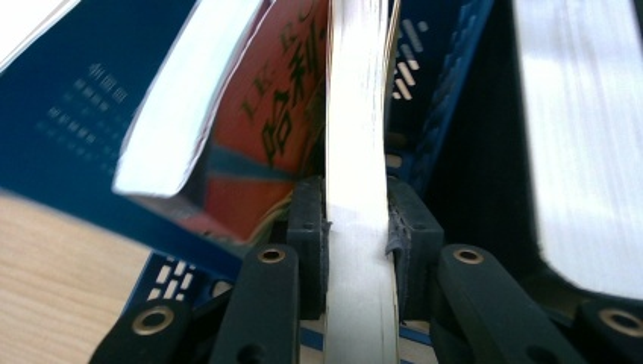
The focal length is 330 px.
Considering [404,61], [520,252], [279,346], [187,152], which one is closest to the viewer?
[279,346]

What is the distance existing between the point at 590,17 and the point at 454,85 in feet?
0.17

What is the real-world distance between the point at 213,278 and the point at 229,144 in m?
0.25

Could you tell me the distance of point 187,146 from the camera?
71 mm

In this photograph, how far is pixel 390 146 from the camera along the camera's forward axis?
0.34 metres

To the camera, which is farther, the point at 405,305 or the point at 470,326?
the point at 405,305

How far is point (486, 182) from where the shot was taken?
0.13 m

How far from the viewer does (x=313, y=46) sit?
0.313 ft

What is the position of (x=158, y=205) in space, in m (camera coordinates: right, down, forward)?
(-0.036, 0.005, 0.073)

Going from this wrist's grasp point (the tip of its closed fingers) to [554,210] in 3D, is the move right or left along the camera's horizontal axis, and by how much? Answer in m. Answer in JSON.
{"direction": "right", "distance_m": 0.056}

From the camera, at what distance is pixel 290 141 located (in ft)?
0.39

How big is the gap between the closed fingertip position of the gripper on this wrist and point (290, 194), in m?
0.02

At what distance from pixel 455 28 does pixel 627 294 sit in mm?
162

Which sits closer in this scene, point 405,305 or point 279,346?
point 279,346

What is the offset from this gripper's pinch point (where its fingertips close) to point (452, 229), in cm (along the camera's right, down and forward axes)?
(5.7, 1.7, 5.0)

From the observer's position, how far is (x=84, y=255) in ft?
1.08

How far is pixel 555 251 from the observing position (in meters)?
0.09

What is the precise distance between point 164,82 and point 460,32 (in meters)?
0.15

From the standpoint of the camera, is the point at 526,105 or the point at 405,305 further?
the point at 526,105

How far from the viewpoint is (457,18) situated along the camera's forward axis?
0.20 meters

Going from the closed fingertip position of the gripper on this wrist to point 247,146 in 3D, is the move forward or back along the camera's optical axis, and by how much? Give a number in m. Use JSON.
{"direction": "back", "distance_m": 0.020}

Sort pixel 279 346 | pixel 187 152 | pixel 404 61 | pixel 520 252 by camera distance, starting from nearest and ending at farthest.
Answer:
pixel 279 346
pixel 187 152
pixel 520 252
pixel 404 61

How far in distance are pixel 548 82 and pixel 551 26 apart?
0.03 m

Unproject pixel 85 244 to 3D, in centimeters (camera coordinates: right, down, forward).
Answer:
(-23.9, 6.5, 33.3)

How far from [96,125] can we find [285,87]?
7.1 centimetres

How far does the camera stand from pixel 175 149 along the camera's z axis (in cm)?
7.1

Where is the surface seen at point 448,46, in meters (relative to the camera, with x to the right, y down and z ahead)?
(0.087, -0.093, 0.224)
